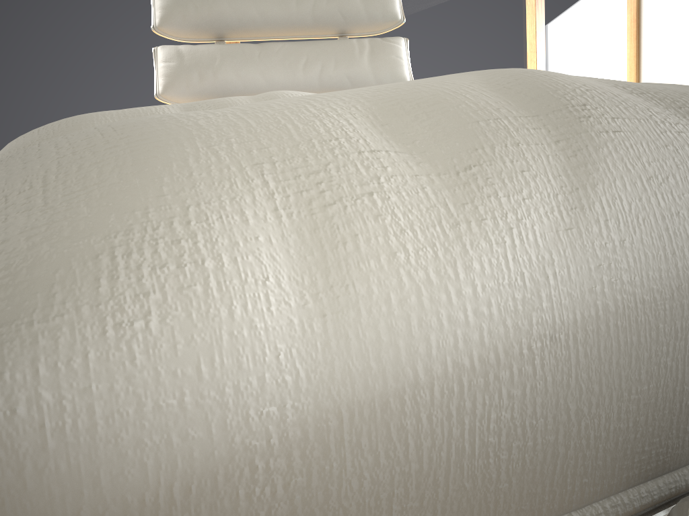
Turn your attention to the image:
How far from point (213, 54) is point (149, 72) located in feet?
3.66

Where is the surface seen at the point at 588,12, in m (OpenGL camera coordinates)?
(1.48, 1.38, -3.62)

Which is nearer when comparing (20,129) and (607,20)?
(20,129)

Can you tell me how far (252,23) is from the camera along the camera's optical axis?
1.32 metres

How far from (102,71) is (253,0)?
1093 mm

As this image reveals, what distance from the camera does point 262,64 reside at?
1.27m

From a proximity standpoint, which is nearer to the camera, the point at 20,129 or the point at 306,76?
the point at 306,76

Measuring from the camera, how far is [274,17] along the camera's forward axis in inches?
52.0

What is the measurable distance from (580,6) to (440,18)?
3.73 feet

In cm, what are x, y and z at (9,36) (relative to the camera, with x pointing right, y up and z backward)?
(-112, 68, -199)

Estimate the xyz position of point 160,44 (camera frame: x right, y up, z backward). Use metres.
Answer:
(-0.70, 0.74, -2.26)

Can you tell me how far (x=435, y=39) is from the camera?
299 centimetres

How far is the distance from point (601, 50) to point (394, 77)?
2.95m

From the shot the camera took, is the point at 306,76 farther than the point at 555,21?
No

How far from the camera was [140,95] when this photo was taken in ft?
7.34

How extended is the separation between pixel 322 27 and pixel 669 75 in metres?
3.39

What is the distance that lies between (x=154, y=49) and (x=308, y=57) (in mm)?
333

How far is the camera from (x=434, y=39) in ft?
9.80

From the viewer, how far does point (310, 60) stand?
1.28m

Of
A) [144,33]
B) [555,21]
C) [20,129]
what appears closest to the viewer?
[20,129]

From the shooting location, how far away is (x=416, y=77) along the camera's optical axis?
116 inches

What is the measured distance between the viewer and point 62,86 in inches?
82.2

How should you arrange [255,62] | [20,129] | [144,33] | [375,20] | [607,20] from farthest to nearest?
[607,20] > [144,33] > [20,129] > [375,20] > [255,62]
